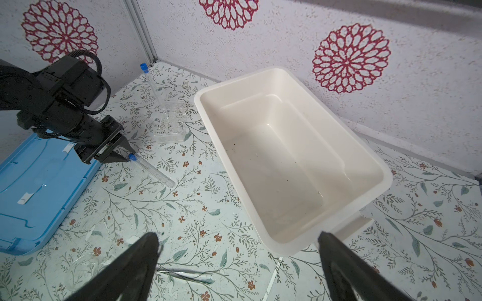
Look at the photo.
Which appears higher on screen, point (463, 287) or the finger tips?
the finger tips
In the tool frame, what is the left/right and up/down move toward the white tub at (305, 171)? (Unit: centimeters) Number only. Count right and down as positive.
(17.9, 17.0)
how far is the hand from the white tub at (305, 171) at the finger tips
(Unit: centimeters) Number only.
39.4
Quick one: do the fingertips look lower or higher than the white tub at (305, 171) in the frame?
lower
